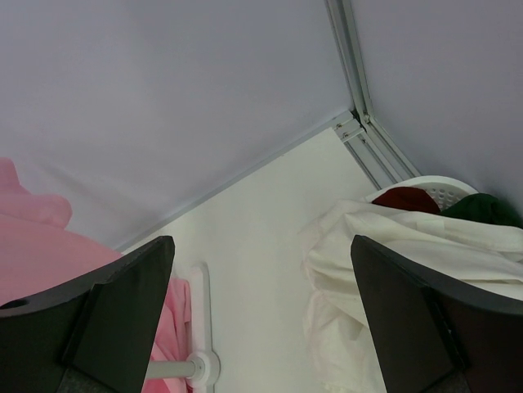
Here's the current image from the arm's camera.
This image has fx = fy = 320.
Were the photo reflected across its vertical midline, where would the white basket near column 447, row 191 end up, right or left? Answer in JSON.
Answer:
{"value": "left"}
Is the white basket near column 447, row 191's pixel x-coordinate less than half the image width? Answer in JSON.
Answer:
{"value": "no"}
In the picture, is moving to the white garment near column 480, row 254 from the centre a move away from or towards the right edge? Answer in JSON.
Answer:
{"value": "towards"}
